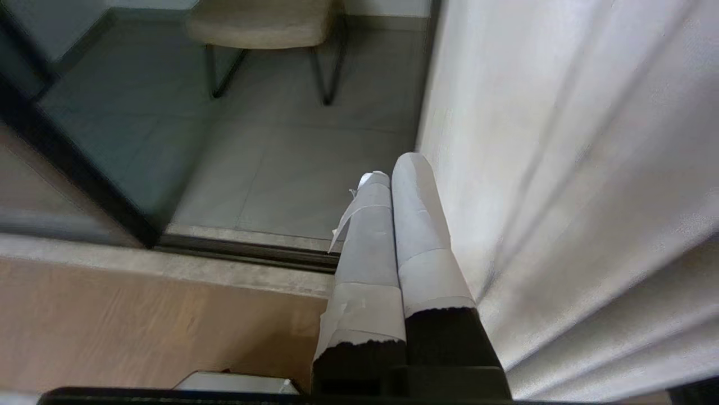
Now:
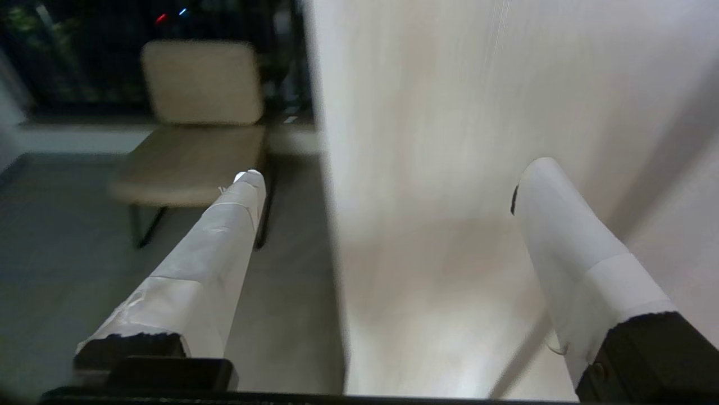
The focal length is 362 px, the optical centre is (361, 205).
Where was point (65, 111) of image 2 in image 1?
out of view
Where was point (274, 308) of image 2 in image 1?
[340, 160]
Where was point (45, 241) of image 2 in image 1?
[134, 87]
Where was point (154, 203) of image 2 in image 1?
[229, 44]
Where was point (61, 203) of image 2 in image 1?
[145, 56]
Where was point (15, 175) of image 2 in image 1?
[105, 29]
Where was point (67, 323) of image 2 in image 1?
[158, 157]
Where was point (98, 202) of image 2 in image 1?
[177, 56]
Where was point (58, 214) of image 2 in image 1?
[144, 65]
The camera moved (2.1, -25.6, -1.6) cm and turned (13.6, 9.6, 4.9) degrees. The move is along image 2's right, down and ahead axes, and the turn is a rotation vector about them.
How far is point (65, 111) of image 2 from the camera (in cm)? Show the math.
In image 1: out of view, so can't triangulate
Estimated depth ≈ 219.0 cm
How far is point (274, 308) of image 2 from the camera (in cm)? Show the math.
In image 1: (340, 160)
Lens distortion: small
Corrected for the turn = (340, 160) rotated by (-13.6, -9.6, -4.9) degrees = (278, 251)
Parallax in y = 251 - 308 = -57 px
Pixels from centre = 251 - 205 = 46 px
Depth = (focal length · move down - pixels from centre · move ahead) / parallax = (362 · (-25.6) - 46 · (-1.6)) / (-57) = (-9267.2 - (-73.6)) / (-57) = -9193.6 / (-57) = 161.3 cm
